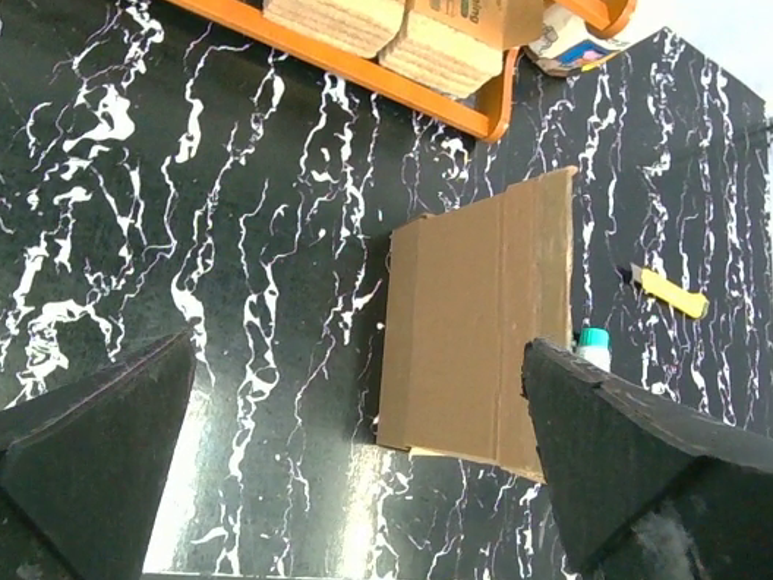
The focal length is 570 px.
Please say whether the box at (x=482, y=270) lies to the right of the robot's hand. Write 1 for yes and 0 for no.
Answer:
1
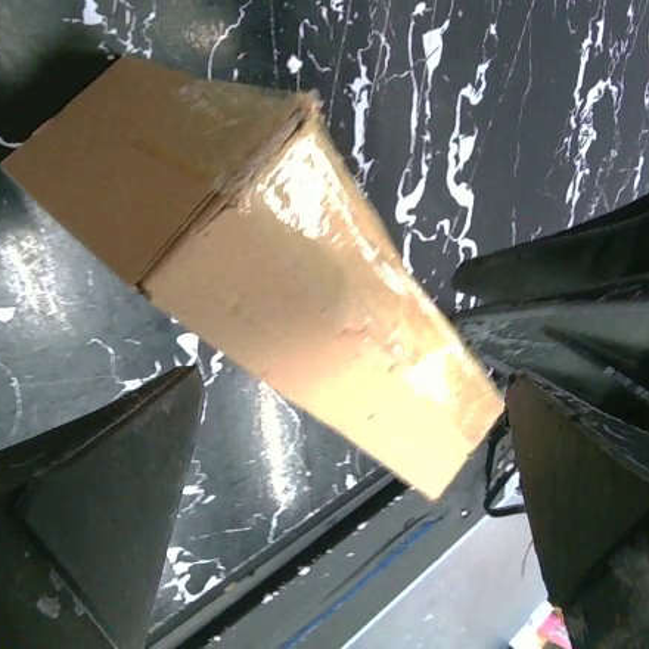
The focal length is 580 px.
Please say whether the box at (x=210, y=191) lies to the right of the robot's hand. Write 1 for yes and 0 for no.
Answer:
0
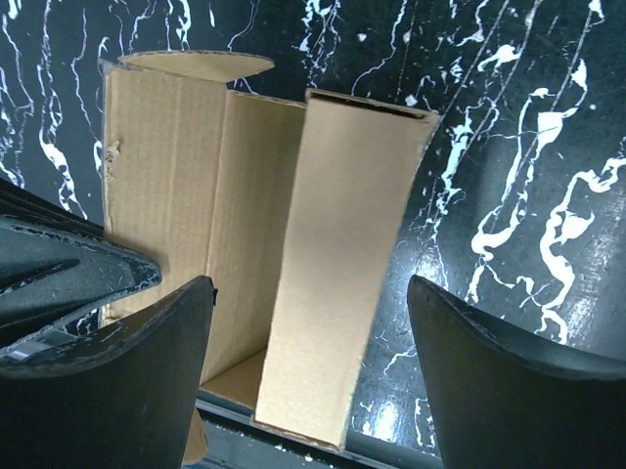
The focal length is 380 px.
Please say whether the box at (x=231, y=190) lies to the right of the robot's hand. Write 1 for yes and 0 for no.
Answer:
0
